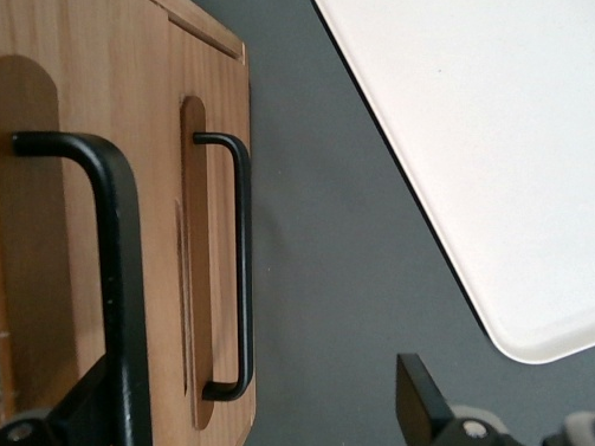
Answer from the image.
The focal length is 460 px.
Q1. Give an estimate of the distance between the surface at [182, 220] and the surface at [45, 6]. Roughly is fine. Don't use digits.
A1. Thirteen centimetres.

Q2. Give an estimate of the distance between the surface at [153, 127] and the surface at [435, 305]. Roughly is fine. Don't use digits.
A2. Twenty-nine centimetres.

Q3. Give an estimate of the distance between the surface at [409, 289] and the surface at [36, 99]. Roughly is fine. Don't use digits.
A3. Thirty-three centimetres.

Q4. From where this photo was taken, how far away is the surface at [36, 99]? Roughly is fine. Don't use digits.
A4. Thirteen centimetres.

